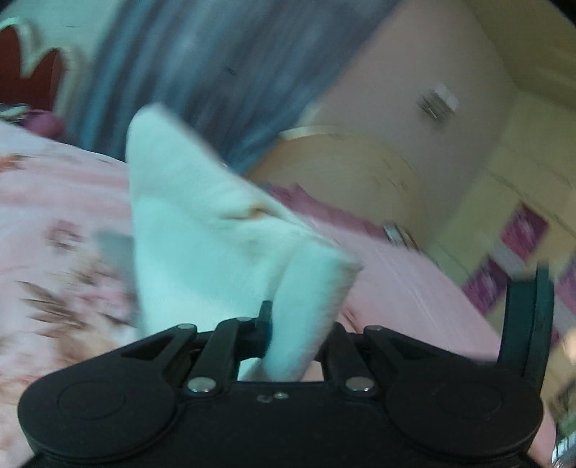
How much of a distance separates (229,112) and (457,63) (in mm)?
1872

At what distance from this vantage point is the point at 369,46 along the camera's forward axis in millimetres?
1290

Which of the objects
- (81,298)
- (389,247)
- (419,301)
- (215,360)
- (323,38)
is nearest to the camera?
(215,360)

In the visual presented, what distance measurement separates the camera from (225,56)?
3.706 feet

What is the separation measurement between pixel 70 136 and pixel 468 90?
2.943m

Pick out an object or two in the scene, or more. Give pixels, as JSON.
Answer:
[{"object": "pale cloth", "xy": [201, 223]}]

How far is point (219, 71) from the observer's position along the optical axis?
1171 millimetres

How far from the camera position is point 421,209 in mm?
2130

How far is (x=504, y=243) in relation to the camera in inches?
72.61

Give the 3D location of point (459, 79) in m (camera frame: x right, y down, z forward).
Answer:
(1.469, -1.353, 1.526)

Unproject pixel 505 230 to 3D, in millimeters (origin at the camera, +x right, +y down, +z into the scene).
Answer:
(2102, -125, 1855)

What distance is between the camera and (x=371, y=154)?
1.711 metres

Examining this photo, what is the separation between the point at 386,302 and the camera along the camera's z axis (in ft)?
1.559

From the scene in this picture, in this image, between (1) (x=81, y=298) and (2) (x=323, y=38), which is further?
(2) (x=323, y=38)

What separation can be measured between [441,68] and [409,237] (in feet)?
4.744

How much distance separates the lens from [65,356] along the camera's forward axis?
0.465 feet

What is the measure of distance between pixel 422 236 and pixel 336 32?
6.363 feet

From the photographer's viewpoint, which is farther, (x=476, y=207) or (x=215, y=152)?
(x=476, y=207)
